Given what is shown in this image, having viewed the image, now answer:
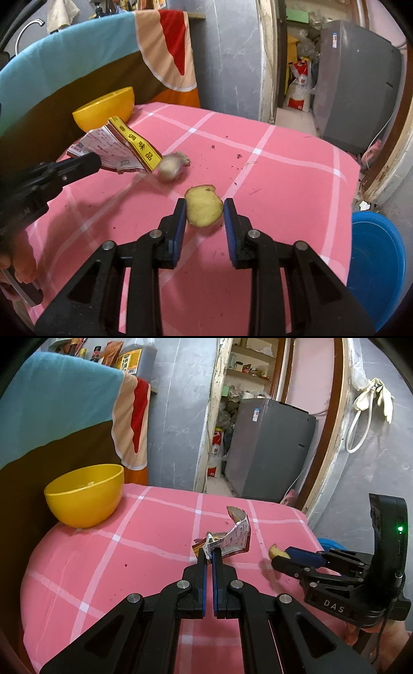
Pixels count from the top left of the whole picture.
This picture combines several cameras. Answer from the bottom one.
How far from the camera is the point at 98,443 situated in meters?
0.24

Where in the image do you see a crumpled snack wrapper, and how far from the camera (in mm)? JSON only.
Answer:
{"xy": [232, 537], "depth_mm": 122}

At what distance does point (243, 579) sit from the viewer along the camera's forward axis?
0.17 m

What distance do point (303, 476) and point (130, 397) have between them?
1202mm

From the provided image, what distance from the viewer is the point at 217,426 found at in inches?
55.96

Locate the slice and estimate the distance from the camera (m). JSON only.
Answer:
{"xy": [276, 551], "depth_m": 0.172}

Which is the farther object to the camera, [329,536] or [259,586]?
[329,536]

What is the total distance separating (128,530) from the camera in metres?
0.20

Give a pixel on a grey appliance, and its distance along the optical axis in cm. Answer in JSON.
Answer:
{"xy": [268, 449], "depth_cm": 96.7}

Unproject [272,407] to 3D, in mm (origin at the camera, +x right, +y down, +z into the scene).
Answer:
(414, -666, 786)

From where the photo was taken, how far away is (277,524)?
0.27m

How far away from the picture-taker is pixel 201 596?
6.9cm

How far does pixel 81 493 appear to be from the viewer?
0.13 metres

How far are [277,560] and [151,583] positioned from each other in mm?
139

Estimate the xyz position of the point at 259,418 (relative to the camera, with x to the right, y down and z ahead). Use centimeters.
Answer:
(34.3, -60.9, 85.9)

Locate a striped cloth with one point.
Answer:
(52,415)

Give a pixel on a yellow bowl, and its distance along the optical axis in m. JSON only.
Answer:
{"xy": [85, 494], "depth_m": 0.139}

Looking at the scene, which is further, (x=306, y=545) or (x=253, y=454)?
(x=253, y=454)

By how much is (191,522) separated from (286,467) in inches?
42.75

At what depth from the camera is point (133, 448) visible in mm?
393

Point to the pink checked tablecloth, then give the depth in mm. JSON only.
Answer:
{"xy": [129, 550], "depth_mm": 173}

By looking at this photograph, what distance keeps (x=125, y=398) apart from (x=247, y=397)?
1660mm

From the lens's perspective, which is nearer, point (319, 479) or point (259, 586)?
point (259, 586)
